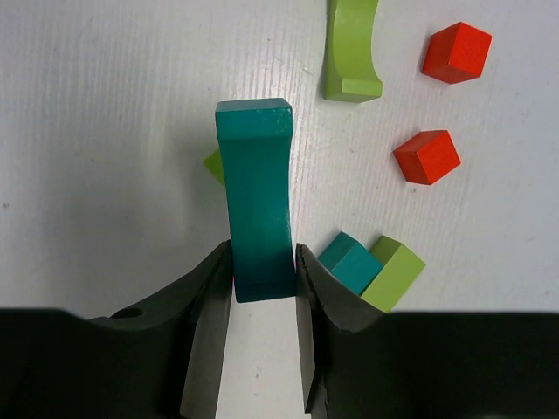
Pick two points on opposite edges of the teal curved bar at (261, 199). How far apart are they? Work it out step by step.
Real size ≈ 2.2 cm
Endpoints: (227, 200), (289, 199)
Size in the image = √((289 − 227)² + (200 − 199)²) = 62 px
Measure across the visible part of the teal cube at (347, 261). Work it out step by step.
Real size ≈ 3.4 cm
Endpoints: (329, 245), (371, 281)
Size in the image = √((371 − 329)² + (281 − 245)²) = 55 px
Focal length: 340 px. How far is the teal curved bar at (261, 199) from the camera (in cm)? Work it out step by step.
Distance from the camera = focal length × real size ÷ size in the image = 340 × 2.2 ÷ 62 = 12.1 cm
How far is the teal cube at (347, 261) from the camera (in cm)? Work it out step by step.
Distance from the camera = focal length × real size ÷ size in the image = 340 × 3.4 ÷ 55 = 21.0 cm
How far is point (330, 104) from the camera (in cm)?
20.9
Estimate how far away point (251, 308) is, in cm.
22.0
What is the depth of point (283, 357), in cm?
23.1
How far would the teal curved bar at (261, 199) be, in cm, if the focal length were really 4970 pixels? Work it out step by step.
Distance from the camera = focal length × real size ÷ size in the image = 4970 × 2.2 ÷ 62 = 176.4 cm
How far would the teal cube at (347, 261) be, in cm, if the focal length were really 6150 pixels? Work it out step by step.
Distance from the camera = focal length × real size ÷ size in the image = 6150 × 3.4 ÷ 55 = 380.2 cm
